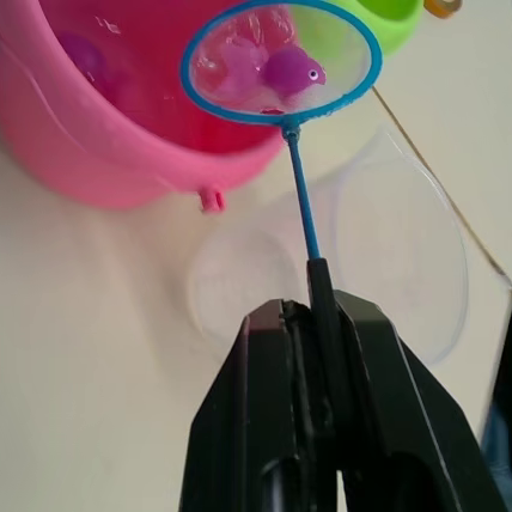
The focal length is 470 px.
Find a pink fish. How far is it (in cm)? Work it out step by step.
Pixel: (291, 71)
Endpoints: (265, 83), (313, 60)
Apparent span = sqrt((313 - 265)**2 + (83 - 60)**2) = 53 px
Actual span ~ 2.0 cm
Depth = focal length * actual span / apparent span = 470 * 2.0 / 53 = 17.7 cm
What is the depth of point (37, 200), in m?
0.202
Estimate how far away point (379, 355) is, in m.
0.067
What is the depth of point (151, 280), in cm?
23.0
